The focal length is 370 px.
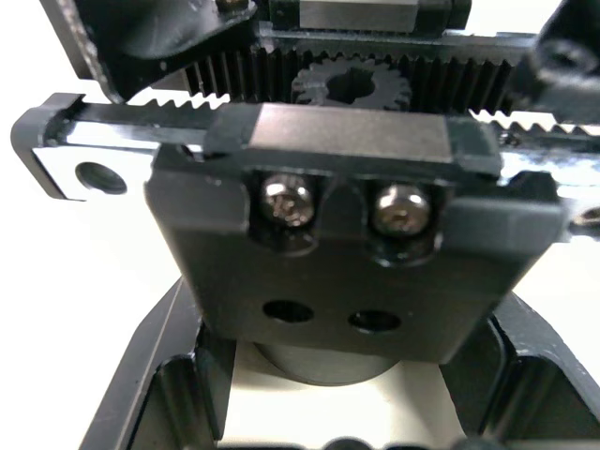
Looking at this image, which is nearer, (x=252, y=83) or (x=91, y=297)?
(x=252, y=83)

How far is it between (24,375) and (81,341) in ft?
0.04

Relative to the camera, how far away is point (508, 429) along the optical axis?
2.47 inches

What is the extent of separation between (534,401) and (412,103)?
0.05m

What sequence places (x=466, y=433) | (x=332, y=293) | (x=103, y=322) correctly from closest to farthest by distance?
1. (x=332, y=293)
2. (x=466, y=433)
3. (x=103, y=322)

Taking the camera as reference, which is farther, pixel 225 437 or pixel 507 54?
pixel 225 437

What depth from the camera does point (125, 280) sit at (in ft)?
0.33

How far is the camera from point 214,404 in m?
0.06

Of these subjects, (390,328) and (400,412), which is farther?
(400,412)

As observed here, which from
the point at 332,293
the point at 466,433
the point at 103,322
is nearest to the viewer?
the point at 332,293

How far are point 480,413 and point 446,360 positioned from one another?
20 mm

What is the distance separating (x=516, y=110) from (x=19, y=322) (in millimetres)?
121

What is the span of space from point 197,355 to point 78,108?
0.136ft

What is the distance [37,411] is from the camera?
0.08m

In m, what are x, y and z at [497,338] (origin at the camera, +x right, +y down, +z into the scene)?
(0.033, 0.019, 0.061)

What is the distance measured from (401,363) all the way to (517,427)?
29 mm

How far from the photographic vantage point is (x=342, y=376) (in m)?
0.08

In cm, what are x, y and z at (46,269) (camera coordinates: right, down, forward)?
(-7.1, 1.3, 10.2)

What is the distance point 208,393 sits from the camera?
6.2 cm

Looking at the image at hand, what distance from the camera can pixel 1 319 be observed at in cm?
9.3

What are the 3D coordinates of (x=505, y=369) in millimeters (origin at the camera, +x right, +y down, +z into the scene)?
(34, 24, 59)

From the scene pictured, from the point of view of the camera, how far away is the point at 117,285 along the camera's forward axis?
99 millimetres

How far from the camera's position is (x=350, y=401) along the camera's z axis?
3.21 inches
